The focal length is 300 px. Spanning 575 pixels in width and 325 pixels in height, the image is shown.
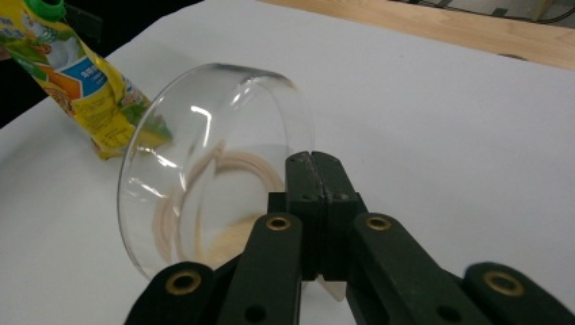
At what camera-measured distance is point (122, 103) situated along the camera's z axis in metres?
0.294

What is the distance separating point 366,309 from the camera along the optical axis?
0.227 ft

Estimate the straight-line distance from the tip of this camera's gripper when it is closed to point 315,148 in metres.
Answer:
0.176

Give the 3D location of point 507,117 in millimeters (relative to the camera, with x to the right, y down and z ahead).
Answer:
(189, -39, 251)

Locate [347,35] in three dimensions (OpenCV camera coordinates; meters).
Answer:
(0.078, -0.162, 0.376)

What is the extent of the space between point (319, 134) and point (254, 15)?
287 millimetres

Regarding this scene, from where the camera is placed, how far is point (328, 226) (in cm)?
8.0

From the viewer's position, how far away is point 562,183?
0.210m

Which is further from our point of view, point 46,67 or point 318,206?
point 46,67

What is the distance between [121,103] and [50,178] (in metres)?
0.172

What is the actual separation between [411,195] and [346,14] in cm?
32.7

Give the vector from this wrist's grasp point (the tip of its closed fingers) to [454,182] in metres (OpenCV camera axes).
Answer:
(0.123, 0.009, 0.118)

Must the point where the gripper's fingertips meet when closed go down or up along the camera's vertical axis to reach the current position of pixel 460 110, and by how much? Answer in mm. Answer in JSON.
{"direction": "up", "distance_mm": 54}

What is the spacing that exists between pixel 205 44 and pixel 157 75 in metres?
0.088

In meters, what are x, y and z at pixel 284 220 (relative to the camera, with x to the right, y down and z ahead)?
(-0.001, 0.015, 0.074)

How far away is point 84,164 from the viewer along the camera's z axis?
367mm

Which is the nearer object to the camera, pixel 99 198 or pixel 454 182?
pixel 454 182

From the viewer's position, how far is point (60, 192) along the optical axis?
34.8cm

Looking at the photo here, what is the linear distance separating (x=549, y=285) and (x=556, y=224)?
0.140ft

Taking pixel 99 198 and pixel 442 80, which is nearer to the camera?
pixel 442 80

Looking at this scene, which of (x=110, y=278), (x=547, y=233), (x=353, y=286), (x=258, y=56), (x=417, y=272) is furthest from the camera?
(x=258, y=56)

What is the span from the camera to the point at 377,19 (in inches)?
16.34

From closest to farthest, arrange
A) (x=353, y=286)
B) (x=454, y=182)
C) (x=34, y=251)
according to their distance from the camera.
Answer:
(x=353, y=286) → (x=454, y=182) → (x=34, y=251)

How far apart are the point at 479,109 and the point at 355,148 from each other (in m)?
0.114

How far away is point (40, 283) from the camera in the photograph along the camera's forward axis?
0.927 ft

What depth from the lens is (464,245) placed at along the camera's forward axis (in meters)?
0.203

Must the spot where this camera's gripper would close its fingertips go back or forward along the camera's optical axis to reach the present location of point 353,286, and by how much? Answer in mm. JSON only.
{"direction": "back", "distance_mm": 35}
